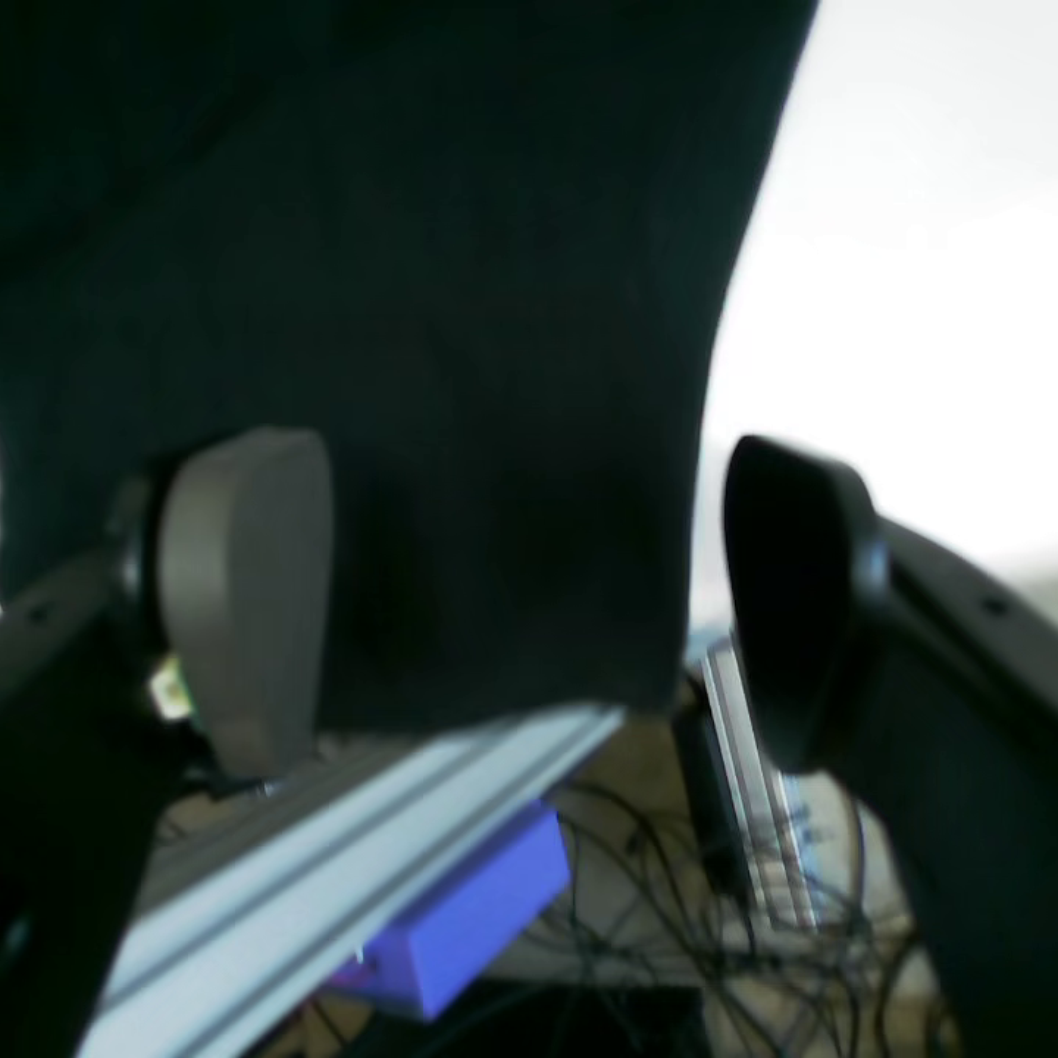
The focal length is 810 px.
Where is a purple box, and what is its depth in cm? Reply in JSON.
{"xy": [462, 923], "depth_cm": 34.9}
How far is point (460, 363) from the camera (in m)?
0.21
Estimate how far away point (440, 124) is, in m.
0.20
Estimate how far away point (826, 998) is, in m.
0.89
